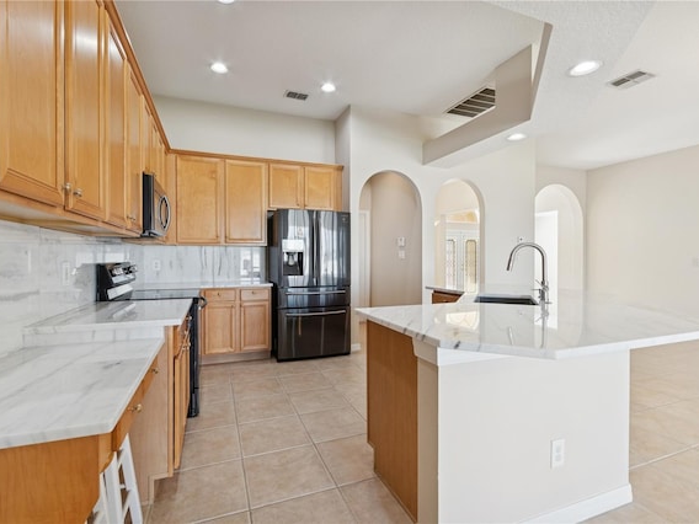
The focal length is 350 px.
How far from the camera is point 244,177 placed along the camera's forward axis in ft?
14.2

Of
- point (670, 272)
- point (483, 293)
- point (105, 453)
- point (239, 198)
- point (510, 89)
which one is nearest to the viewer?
point (105, 453)

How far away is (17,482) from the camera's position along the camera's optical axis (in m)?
0.80

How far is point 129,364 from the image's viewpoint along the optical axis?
4.13 ft

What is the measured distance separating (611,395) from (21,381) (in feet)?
7.84

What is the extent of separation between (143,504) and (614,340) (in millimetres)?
2219

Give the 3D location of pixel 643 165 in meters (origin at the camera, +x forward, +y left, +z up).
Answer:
(6.77, -5.51, 1.82)

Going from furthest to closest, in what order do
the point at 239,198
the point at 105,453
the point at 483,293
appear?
the point at 239,198
the point at 483,293
the point at 105,453

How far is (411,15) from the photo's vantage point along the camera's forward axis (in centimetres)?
277

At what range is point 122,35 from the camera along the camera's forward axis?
186 cm

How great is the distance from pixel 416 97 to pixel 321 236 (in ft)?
6.63

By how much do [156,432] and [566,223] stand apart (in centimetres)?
891

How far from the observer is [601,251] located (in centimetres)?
742

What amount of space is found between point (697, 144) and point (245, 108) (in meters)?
7.20

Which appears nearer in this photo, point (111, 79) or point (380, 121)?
point (111, 79)

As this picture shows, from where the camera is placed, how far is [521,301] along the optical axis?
2781 mm

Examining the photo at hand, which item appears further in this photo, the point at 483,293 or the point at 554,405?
the point at 483,293

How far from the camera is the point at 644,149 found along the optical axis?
626 centimetres

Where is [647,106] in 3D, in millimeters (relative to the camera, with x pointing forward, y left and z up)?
(4506, -3729, 1948)

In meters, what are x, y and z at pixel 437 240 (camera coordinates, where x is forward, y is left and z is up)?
(7.08, -1.75, 0.43)

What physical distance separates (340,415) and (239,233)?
8.34 feet

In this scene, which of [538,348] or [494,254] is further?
[494,254]

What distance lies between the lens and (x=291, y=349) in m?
4.12
